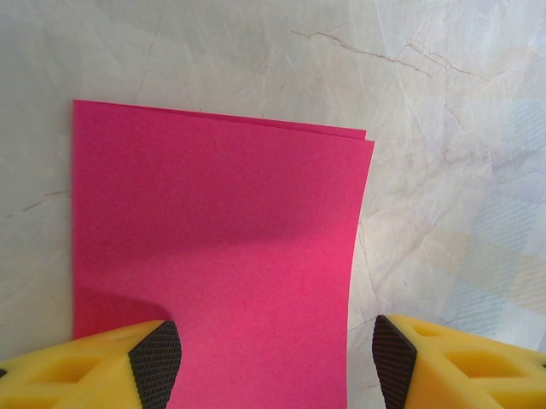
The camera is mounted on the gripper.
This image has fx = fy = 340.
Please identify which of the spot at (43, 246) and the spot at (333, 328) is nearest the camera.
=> spot at (43, 246)
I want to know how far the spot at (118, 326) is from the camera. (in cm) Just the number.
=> 8.2
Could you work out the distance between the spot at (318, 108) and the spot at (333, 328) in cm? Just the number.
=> 8.8
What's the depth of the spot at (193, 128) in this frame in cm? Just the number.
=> 7.9
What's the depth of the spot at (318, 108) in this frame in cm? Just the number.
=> 10.2
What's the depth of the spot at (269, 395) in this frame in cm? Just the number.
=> 12.2
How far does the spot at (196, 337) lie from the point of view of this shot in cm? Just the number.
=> 9.6
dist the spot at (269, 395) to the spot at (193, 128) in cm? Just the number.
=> 9.9
